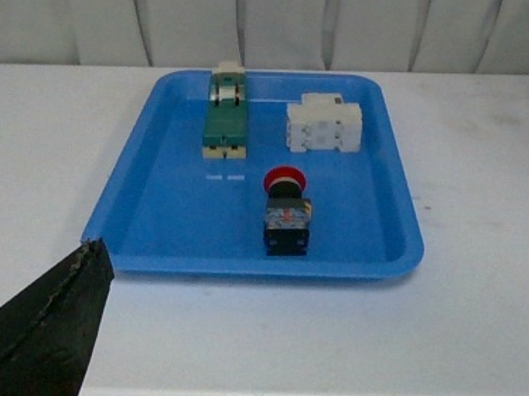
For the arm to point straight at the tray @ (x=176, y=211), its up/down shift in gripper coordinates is 254 mm down.
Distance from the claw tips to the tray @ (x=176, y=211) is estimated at 431 mm.
